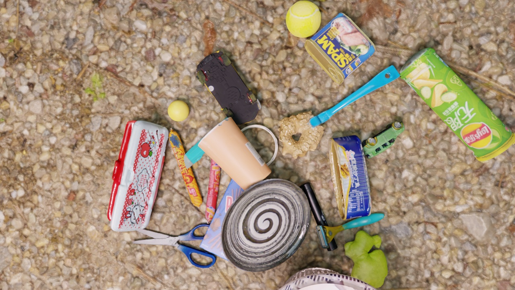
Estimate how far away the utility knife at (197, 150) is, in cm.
70.5
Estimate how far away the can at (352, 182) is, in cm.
66.0
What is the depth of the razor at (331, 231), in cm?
67.3
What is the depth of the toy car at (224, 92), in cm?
69.8
